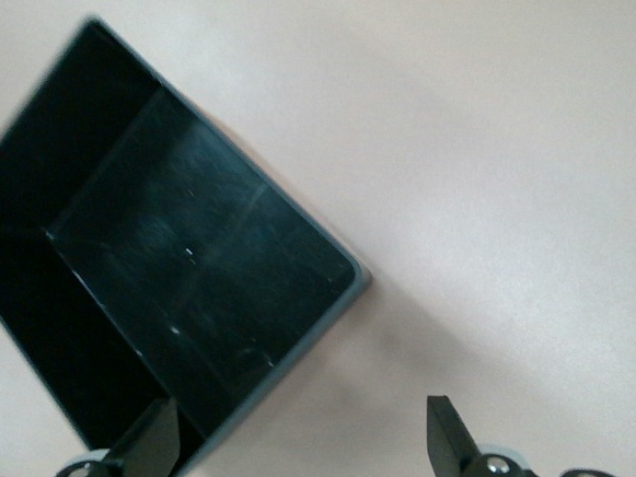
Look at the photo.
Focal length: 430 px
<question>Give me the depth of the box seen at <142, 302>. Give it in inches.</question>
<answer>16.9 inches</answer>
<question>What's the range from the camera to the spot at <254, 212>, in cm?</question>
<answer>40.2 centimeters</answer>
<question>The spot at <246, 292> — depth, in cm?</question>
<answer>39.6 centimeters</answer>
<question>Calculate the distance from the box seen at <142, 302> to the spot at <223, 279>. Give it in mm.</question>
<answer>94 millimeters</answer>
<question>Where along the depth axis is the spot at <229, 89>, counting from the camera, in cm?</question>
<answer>43.0 centimeters</answer>
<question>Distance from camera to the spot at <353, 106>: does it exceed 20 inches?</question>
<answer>No</answer>
